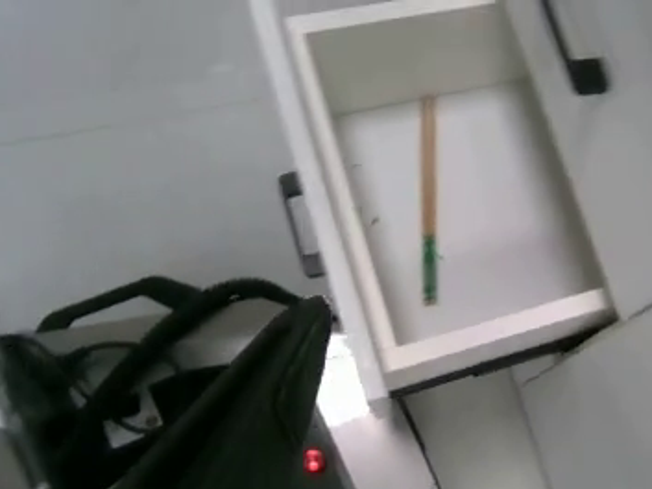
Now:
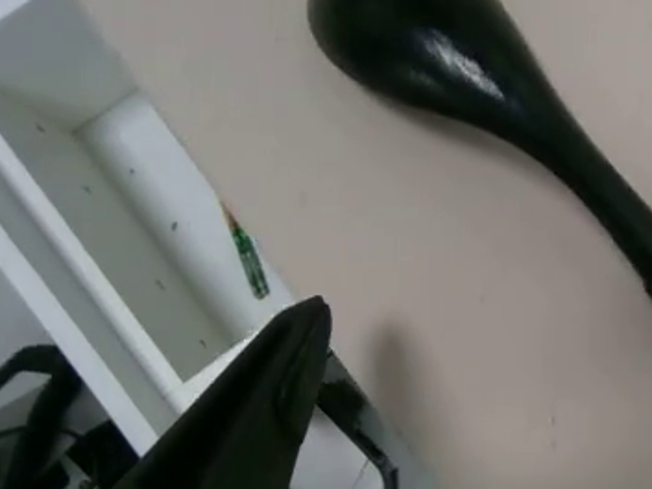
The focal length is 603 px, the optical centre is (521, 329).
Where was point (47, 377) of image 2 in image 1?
[167, 310]
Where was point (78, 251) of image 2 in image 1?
[345, 209]
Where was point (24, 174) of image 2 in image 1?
[326, 137]
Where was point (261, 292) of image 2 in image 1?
[429, 300]
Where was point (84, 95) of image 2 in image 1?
[357, 96]
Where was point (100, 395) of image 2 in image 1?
[342, 326]
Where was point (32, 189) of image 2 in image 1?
[328, 150]
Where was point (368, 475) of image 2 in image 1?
out of view
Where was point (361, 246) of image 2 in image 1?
out of view
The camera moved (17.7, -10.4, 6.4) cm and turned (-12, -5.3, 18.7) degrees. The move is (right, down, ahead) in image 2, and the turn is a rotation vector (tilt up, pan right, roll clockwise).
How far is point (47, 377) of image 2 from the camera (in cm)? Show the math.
Match in image 1: (167, 310)
Lens distortion: too large to triangulate
Depth: about 70.4 cm
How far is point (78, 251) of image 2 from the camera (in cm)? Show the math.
Match in image 1: (345, 209)
Lens distortion: small
With the camera's turn undone = (345, 209) rotated by (12, 5.3, -18.7) degrees = (345, 135)
Parallax in x = 345 - 78 = 267 px
Pixels from centre = 345 - 521 = -176 px
Depth = (focal length * move right - pixels from centre * move ahead) / parallax = (603 * 17.7 - (-176) * 6.4) / 267 = (10673.1 - (-1126.4)) / 267 = 11799.5 / 267 = 44.2 cm
